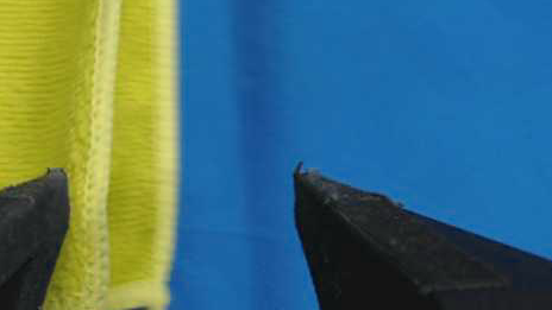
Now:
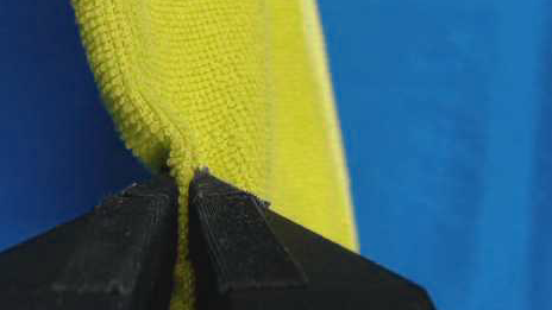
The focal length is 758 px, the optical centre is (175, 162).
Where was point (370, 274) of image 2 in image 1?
on the gripper
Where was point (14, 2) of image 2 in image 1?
out of view
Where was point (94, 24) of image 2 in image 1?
out of view
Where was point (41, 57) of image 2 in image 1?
out of view
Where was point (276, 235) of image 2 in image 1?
on the gripper
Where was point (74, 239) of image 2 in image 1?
on the gripper
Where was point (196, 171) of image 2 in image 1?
moved
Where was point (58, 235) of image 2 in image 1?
on the gripper
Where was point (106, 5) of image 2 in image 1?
out of view
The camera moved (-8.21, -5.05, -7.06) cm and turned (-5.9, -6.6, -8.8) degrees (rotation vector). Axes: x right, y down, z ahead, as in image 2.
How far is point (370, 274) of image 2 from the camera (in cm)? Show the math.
Same point in image 1: it moves with the camera, so can't triangulate
Estimated depth ≈ 9.6 cm
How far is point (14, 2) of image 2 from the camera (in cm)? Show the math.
Same point in image 1: out of view, so can't triangulate
Estimated depth ≈ 26.6 cm
